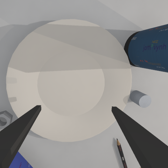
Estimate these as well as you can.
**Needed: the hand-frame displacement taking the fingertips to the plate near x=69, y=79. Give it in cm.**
left 1.3 cm / up 1.7 cm / forward 7.8 cm

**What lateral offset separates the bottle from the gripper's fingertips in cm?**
right 9.8 cm

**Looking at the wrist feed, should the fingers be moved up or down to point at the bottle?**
up

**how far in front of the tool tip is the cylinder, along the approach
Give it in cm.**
7.0 cm

